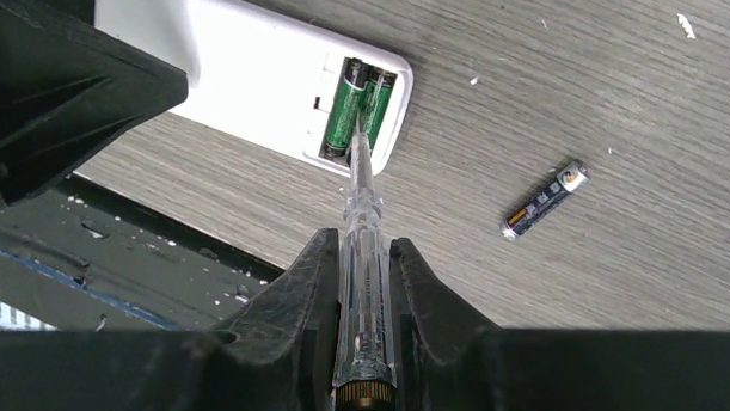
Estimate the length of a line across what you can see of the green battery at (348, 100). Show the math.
Real size ≈ 4.2 cm
Endpoints: (332, 156), (360, 61)
Size in the image = sqrt((360 - 332)^2 + (156 - 61)^2) = 99 px
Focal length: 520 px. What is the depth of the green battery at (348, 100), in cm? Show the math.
Depth = focal length * real size / size in the image = 520 * 4.2 / 99 = 22.1 cm
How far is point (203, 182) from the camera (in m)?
0.257
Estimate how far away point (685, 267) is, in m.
0.219
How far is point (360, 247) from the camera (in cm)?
13.5
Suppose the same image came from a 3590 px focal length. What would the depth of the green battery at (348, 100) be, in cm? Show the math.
Depth = focal length * real size / size in the image = 3590 * 4.2 / 99 = 152.3 cm
